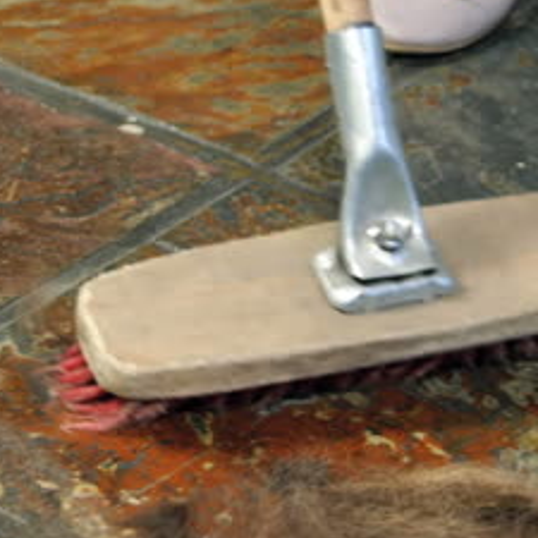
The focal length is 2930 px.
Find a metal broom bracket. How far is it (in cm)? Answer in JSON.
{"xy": [374, 190], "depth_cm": 119.4}
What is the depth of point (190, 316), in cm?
117.3
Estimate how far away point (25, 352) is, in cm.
123.7
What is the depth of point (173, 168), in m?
1.340
